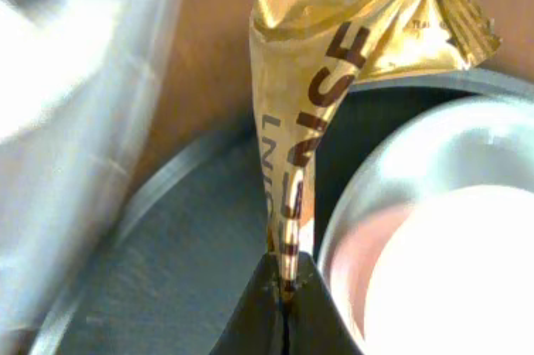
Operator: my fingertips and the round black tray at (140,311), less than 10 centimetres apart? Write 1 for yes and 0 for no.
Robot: 0
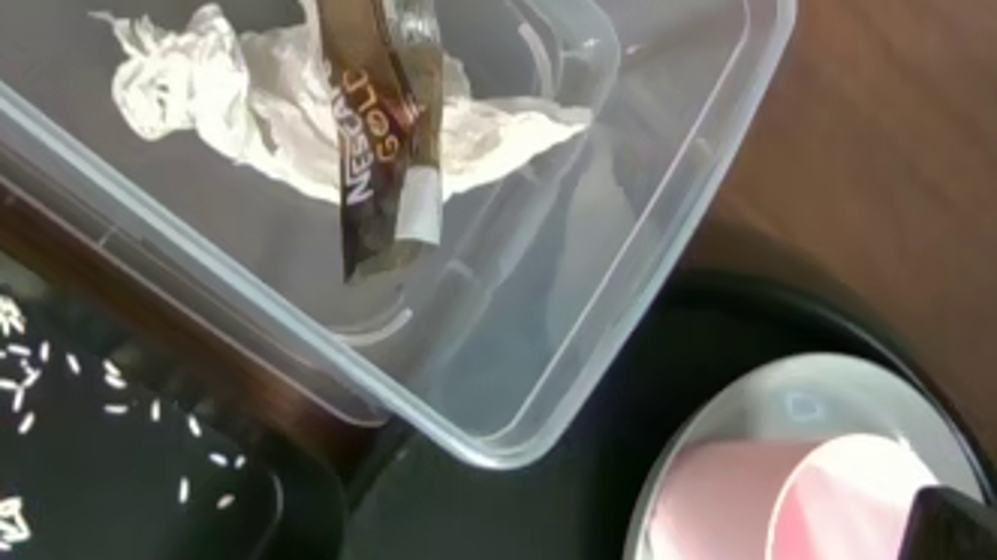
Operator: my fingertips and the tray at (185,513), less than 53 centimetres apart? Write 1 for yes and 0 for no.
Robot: 1
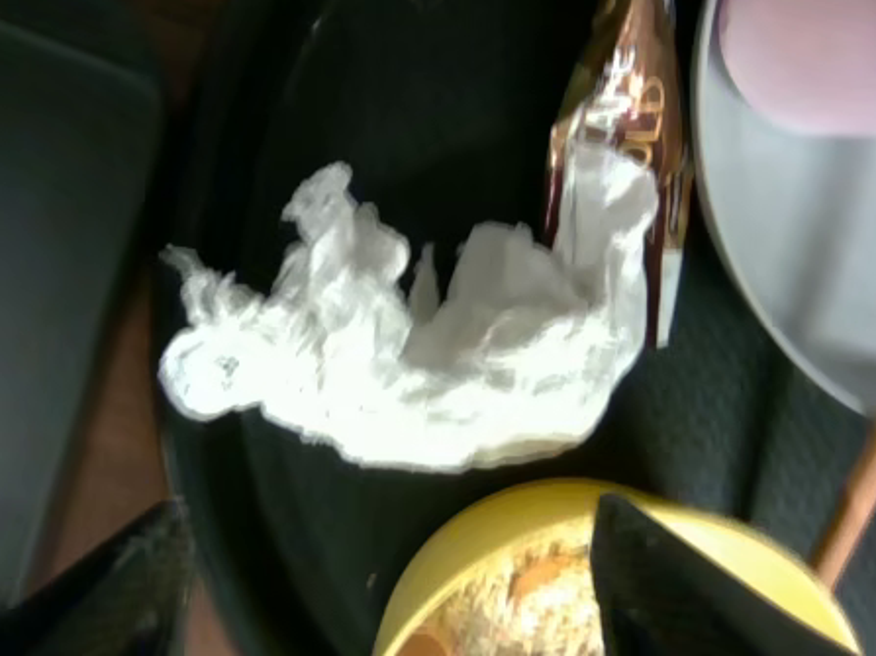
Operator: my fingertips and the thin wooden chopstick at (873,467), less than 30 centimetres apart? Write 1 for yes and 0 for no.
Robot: 1
